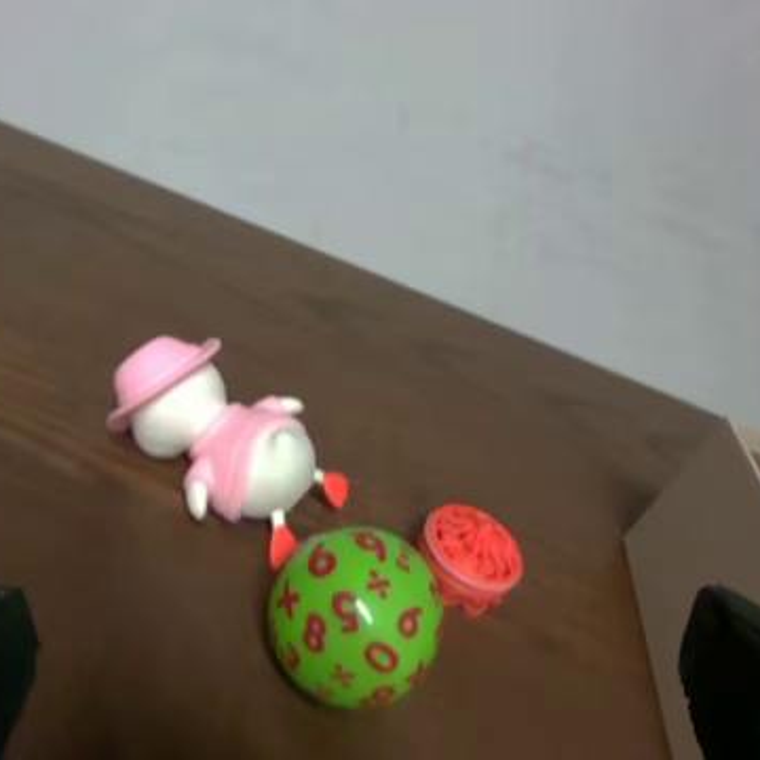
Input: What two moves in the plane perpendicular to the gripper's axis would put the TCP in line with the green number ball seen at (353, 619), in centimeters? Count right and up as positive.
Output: [+0.3, -10.3]
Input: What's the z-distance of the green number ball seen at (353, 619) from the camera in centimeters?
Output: 23.3
